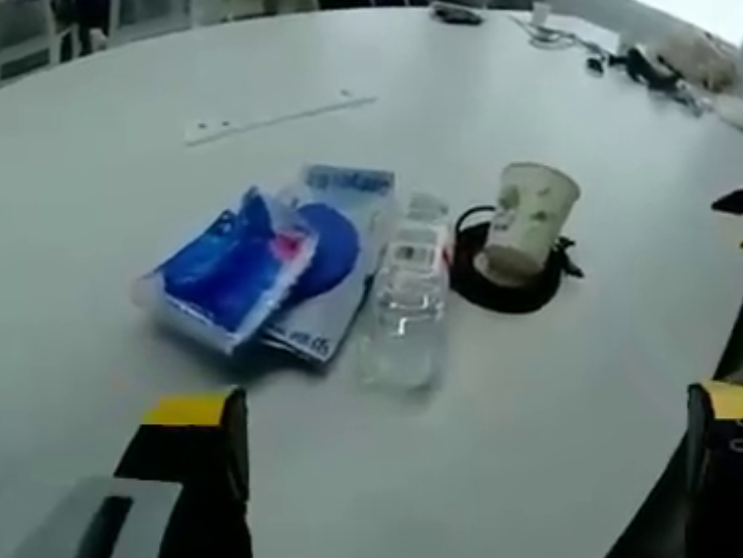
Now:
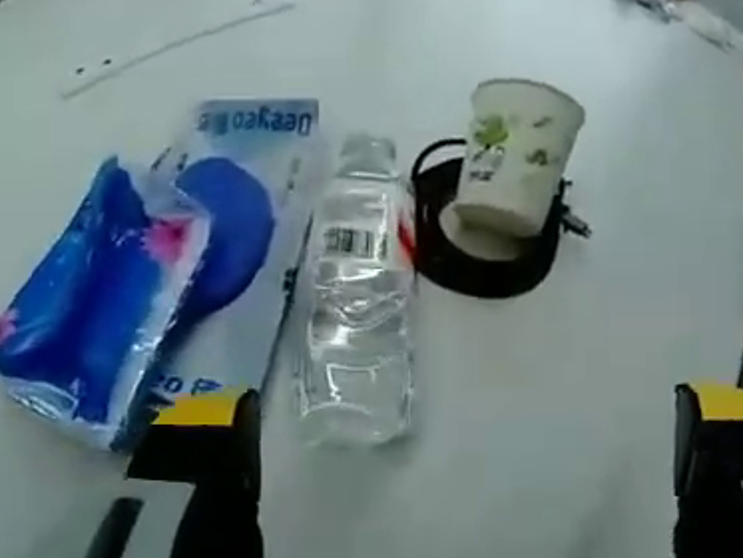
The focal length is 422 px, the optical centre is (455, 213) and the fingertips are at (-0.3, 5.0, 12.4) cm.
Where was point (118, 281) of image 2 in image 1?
[251, 263]
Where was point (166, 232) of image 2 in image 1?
[285, 243]
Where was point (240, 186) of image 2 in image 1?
[336, 224]
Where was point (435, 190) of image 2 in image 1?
[471, 241]
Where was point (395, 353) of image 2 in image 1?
[431, 335]
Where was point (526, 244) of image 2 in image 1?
[532, 278]
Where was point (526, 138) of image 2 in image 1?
[533, 203]
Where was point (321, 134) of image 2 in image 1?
[395, 196]
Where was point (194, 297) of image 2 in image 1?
[303, 282]
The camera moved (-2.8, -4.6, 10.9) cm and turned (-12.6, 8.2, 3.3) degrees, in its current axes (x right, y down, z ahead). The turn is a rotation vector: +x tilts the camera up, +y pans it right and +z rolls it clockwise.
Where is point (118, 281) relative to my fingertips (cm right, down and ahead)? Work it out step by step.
In image 1: (251, 263)
Lens distortion: too large to triangulate
Depth by eye ≈ 14.7 cm
Right of the camera ≈ -15.6 cm
Down from the camera ≈ 3.2 cm
From the fingertips = (right, down, depth) - fingertips = (-15.6, 3.2, 14.7) - (-0.3, 5.0, 12.4) = (-15.3, -1.8, 2.3) cm
Between the fingers? no
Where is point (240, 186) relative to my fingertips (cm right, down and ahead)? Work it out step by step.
In image 1: (336, 224)
Lens distortion: significant, but it mostly cancels in the depth
With the camera's turn undone = (336, 224) rotated by (12.6, -8.2, -3.3) degrees = (263, 137)
Disparity in y = 137 - 186 = -49 px
Pixels from centre = 137 - 213 = -76 px
Depth = (focal length × move down - pixels from centre × move ahead) / disparity = (422 × (-4.6) - (-76) × 10.9) / (-49) = (-1941.2 - (-828.4)) / (-49) = -1112.8 / (-49) = 22.7 cm
Right of the camera ≈ -12.8 cm
Down from the camera ≈ -1.6 cm
From the fingertips = (right, down, depth) - fingertips = (-12.8, -1.6, 22.7) - (-0.3, 5.0, 12.4) = (-12.5, -6.6, 10.3) cm
Between the fingers? no
